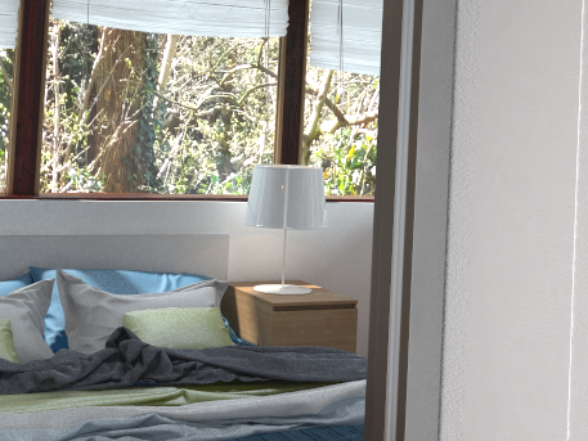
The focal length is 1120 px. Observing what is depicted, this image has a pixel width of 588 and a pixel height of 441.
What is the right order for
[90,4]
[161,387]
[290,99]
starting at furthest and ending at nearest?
1. [290,99]
2. [90,4]
3. [161,387]

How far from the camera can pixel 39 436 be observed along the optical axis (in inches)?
137

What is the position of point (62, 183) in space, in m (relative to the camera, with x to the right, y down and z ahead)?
(-1.10, -0.18, 5.37)

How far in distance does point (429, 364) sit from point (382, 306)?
0.29 feet

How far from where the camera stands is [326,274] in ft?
19.3

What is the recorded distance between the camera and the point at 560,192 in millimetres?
1170

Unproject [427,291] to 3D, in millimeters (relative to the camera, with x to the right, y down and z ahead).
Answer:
(159, 82, 1352)

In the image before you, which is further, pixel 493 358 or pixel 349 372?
pixel 349 372

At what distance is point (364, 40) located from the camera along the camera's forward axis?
5.95 meters

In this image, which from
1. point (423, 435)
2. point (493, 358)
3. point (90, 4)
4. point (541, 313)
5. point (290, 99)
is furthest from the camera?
point (290, 99)

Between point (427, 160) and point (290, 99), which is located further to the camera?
point (290, 99)

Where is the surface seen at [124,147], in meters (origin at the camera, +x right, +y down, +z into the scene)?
(-0.83, -0.36, 5.48)

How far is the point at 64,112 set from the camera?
5335 mm

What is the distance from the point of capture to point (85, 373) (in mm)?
4036

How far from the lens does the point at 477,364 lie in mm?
1310

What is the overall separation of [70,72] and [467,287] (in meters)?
4.26

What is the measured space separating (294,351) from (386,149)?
10.3ft

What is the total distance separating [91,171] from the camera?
5.43 metres

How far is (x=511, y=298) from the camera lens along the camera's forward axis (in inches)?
49.2

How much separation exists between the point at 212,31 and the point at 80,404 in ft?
7.85

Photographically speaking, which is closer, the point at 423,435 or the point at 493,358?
the point at 493,358

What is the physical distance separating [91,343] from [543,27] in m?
3.71

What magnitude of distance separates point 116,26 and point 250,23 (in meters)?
0.69
